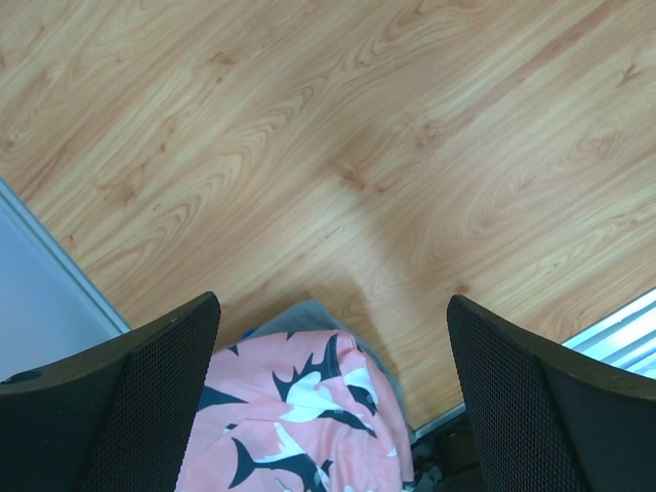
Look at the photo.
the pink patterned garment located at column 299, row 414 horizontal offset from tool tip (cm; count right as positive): -3.2
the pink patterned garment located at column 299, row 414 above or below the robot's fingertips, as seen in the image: below
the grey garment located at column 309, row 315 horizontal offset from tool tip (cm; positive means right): -2.6
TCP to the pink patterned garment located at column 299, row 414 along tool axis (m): 0.044
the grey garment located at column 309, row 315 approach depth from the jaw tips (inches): 5.3
